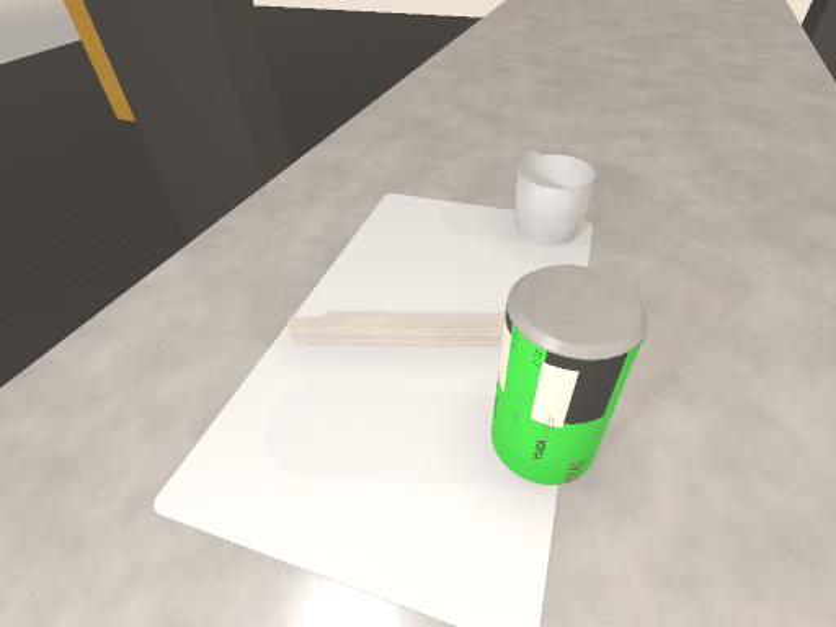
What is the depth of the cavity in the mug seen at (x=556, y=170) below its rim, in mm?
57

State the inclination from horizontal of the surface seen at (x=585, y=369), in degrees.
90

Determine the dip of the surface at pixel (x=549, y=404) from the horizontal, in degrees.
90

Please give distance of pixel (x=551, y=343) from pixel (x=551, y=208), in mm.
261

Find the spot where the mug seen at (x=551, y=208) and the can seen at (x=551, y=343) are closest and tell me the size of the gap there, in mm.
187

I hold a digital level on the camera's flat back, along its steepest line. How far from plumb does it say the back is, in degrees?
43

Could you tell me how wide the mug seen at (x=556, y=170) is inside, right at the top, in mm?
68

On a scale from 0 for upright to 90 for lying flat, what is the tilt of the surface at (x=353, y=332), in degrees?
3

